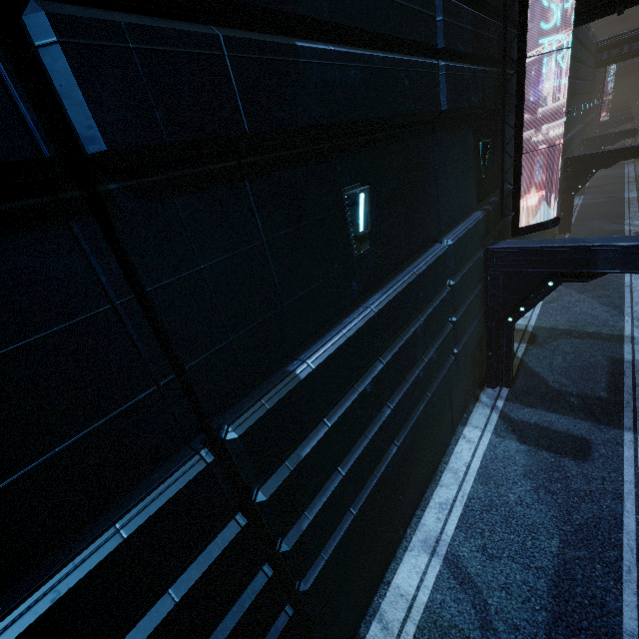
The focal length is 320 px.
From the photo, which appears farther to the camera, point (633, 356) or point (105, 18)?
point (633, 356)

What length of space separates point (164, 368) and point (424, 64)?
582 cm

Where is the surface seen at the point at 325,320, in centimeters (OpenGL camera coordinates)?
(9, -2, -424)

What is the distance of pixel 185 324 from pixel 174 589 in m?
2.34

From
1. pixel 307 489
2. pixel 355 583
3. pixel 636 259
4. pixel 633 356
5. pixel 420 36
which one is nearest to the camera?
pixel 307 489

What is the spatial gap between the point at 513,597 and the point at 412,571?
6.04 feet

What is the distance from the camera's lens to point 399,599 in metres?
6.38

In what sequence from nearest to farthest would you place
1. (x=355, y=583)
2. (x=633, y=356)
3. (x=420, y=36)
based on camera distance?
(x=420, y=36), (x=355, y=583), (x=633, y=356)

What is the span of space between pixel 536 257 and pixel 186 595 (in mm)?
9589

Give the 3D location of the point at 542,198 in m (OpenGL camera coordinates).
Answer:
(11.20, 6.09, -16.03)

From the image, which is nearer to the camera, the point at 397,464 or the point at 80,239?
the point at 80,239

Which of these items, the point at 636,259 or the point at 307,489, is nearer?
the point at 307,489

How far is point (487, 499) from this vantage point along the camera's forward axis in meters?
7.69

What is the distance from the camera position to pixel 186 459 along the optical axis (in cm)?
284

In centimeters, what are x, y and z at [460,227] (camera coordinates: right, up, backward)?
(335, 219, -758)

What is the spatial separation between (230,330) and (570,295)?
57.1ft

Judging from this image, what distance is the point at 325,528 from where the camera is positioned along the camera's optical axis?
14.5 ft

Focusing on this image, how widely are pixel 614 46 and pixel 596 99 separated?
14.3 m

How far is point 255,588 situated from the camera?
11.7 ft

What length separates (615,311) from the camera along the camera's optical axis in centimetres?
1314

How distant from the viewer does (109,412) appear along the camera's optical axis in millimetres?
2398

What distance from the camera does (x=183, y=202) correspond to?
2.63m

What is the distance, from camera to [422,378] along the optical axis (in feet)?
21.3
